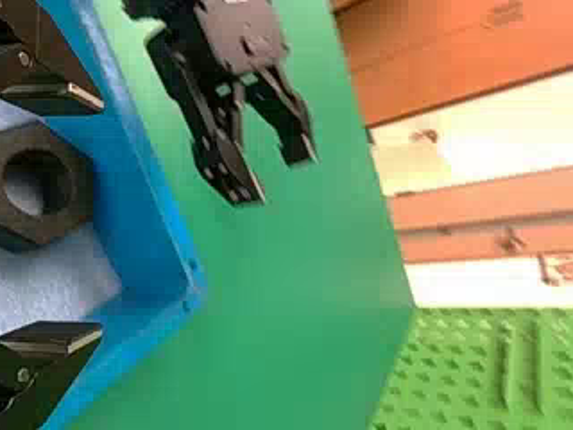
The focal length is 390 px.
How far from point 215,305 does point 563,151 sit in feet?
8.20

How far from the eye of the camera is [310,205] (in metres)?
0.72

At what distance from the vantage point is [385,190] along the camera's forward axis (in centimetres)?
283.7

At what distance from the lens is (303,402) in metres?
0.60

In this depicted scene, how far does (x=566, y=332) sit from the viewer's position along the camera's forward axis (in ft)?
2.73

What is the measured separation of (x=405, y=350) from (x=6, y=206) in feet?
2.94

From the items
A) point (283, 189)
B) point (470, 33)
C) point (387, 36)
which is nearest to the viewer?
point (283, 189)

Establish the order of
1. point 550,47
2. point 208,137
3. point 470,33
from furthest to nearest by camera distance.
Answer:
point 470,33
point 550,47
point 208,137

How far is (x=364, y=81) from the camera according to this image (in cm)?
267.3

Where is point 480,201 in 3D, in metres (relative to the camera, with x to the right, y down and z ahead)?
(0.970, -0.067, 1.959)

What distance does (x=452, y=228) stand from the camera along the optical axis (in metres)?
1.82

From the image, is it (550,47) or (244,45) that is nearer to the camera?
(244,45)

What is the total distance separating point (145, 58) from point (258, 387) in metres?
0.45

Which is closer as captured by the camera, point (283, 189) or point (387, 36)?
point (283, 189)

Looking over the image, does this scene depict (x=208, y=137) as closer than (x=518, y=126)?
Yes

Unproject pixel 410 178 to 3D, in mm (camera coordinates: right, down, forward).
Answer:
(869, -257, 2739)

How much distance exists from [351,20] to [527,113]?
124.0cm

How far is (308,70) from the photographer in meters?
0.80

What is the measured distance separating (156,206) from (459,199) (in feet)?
6.77

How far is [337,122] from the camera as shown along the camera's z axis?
875 mm

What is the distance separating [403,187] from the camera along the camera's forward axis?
2.78 meters

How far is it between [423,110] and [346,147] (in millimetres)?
1922

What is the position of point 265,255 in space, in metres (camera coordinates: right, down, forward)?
(-0.032, 0.061, 0.587)
